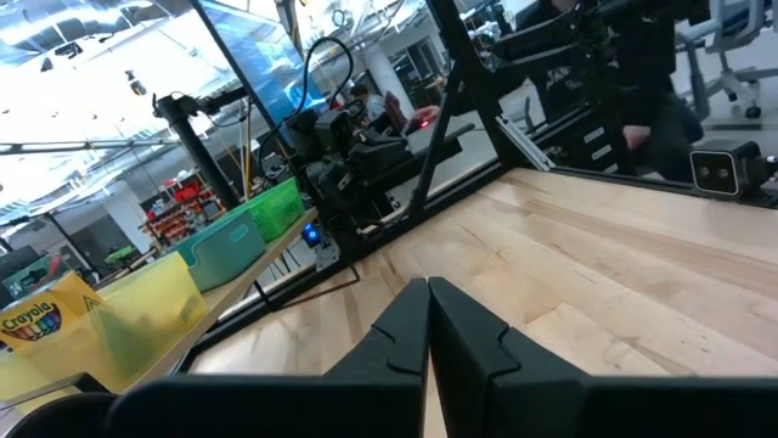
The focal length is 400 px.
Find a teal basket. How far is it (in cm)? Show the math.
Position in the image: (220, 251)
Endpoints: (210, 226), (238, 274)
Apparent size = √((238 − 210)² + (274 − 226)²) = 56 px
True size ≈ 6.5 cm
Depth = focal length × true size / apparent size = 400 × 6.5 / 56 = 46.4 cm
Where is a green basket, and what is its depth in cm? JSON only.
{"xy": [276, 208], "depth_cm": 58.0}
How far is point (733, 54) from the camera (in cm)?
244.6
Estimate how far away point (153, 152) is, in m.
4.391
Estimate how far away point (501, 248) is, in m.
0.519
